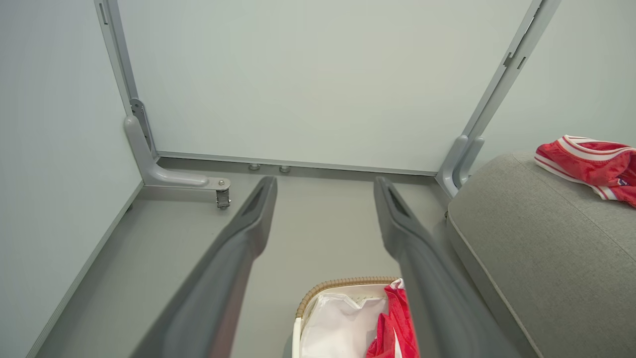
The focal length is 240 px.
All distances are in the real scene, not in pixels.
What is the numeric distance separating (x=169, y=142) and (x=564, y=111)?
49.74 inches

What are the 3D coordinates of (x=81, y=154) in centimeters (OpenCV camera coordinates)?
(-40.1, -2.7, 39.0)

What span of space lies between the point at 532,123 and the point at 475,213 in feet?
1.635

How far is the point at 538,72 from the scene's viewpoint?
68.3 cm

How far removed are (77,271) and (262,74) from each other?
54.5 centimetres

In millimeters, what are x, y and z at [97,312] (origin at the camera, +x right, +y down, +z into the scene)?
(-419, 269, 430)

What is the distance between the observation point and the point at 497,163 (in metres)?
0.541

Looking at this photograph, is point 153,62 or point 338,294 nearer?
point 338,294

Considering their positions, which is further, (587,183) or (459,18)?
(459,18)

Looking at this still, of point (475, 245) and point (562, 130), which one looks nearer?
point (475, 245)

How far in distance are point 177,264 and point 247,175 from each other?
1.132ft

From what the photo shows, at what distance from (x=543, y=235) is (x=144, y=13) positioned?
2.955 ft

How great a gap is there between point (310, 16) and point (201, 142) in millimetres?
448

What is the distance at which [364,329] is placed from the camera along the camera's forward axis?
17.28 inches

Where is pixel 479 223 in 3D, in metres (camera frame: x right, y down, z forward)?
(0.365, 0.121, 0.539)

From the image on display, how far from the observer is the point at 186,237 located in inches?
23.24

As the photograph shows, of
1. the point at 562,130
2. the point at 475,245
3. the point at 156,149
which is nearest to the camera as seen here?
the point at 475,245

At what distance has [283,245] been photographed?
61.7 centimetres

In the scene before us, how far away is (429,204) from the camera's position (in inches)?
32.72

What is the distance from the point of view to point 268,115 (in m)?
0.673

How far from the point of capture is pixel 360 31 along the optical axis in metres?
0.575

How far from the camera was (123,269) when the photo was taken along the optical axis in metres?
0.501

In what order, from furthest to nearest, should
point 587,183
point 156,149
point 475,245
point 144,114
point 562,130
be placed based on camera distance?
point 562,130 > point 156,149 > point 144,114 > point 475,245 > point 587,183
